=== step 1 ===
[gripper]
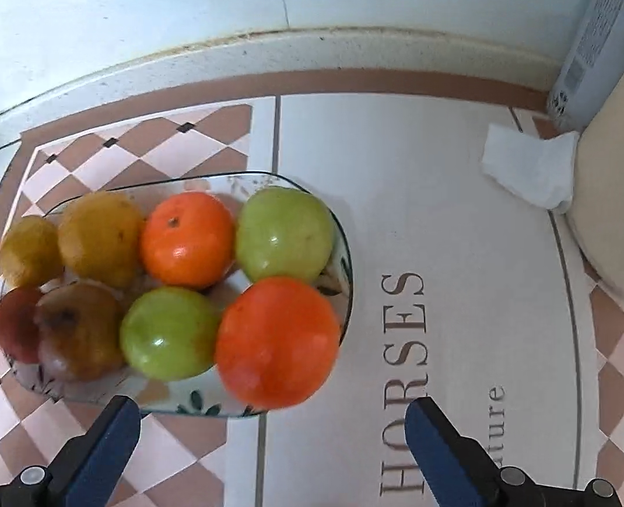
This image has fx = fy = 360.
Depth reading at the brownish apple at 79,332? Roughly 158mm.
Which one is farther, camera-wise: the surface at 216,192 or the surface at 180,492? The surface at 216,192 is the more distant one.
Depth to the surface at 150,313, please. Around 172mm.
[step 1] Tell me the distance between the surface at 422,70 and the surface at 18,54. It's about 412mm.
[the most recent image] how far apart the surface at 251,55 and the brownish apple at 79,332 About 276mm apart.
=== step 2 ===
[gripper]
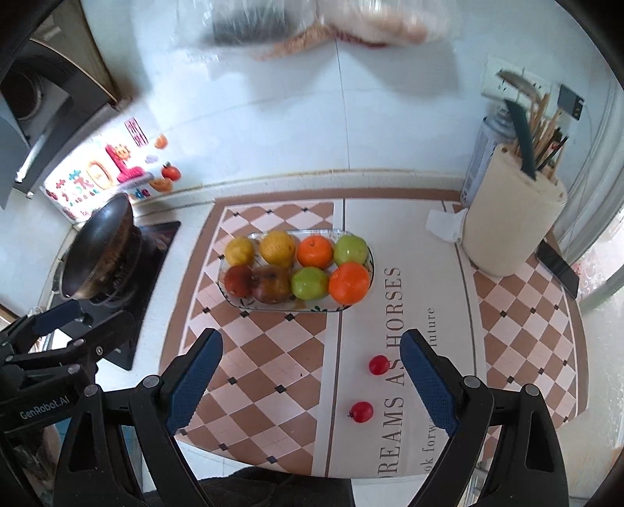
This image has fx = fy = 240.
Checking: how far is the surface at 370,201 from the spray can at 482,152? They're about 264mm apart.
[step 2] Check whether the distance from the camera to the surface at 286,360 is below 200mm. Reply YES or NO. NO
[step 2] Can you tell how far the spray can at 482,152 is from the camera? I'd estimate 327mm.
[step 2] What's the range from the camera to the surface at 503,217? About 273mm from the camera.
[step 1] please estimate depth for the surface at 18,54 The camera is 238mm from the surface at 18,54.
